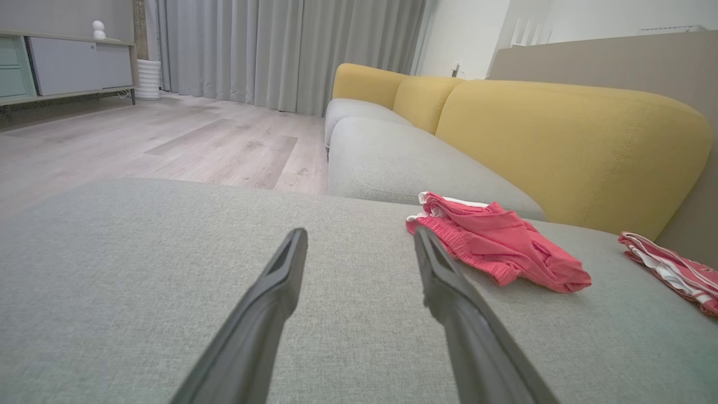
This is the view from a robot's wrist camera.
Q1. Estimate how far from the lens the spot at pixel [243, 113] is.
A1. approximately 9.4 feet

Q2. Okay, how far behind the spot at pixel [88, 114] does the spot at pixel [345, 98] sit?
A2. approximately 2.8 feet

Q3. what is distance of the spot at pixel [102, 340] to the camera
A3. approximately 0.6 feet

Q4. Let me know whether the spot at pixel [264, 154] is farther from the camera than 8 feet.
A4. no

Q5. How far into the scene is the spot at pixel [268, 203], counting from the camera?
A5. approximately 1.3 feet

Q6. what is distance between the spot at pixel [88, 114] and the spot at pixel [268, 203]
A6. approximately 8.2 feet

Q7. From the camera's point of view, is the spot at pixel [291, 389] more than 1 foot away?
A7. no

Q8. Compute the norm of the vector from the spot at pixel [291, 389] to the spot at pixel [102, 340].
A8. approximately 0.4 feet

